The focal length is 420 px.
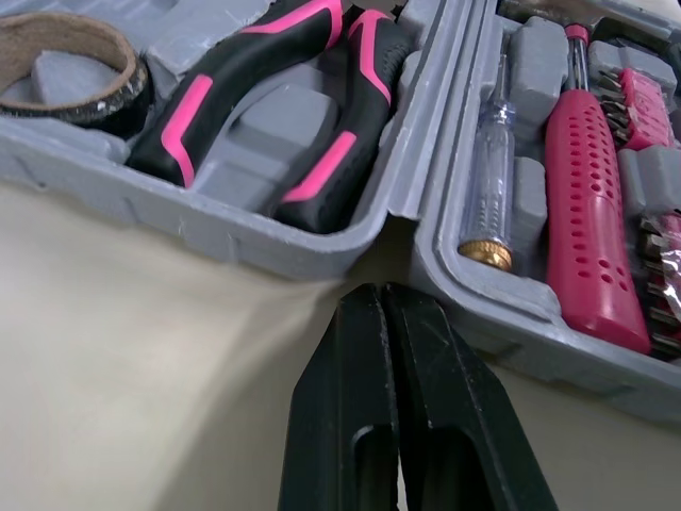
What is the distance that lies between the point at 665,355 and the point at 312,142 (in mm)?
97

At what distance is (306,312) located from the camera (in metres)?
0.10

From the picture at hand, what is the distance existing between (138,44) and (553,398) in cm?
13.8

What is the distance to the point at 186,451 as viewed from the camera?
3.08 inches

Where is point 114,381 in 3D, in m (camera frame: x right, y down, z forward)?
(-0.046, 0.025, 0.082)

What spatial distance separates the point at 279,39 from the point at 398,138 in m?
0.05

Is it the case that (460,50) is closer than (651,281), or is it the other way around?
(651,281)

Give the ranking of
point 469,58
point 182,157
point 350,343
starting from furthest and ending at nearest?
point 469,58 → point 182,157 → point 350,343

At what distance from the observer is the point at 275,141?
0.11m

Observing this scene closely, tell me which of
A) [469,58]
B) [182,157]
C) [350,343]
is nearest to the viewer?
[350,343]

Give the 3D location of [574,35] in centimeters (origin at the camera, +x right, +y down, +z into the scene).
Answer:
(9.2, -9.0, 16.7)

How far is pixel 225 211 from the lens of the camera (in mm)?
80

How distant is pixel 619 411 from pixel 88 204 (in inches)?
5.24

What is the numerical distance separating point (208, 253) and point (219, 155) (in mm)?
26

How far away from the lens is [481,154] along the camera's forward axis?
0.373 feet

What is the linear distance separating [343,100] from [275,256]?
5.8 centimetres

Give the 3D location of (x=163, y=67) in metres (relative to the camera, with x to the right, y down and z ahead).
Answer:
(-0.048, -0.050, 0.108)

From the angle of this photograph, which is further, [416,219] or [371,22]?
[371,22]

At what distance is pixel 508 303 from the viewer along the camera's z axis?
0.08 meters

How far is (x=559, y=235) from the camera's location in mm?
103

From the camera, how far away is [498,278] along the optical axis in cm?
8.7

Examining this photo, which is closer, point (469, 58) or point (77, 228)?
point (77, 228)

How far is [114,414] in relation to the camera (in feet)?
0.26
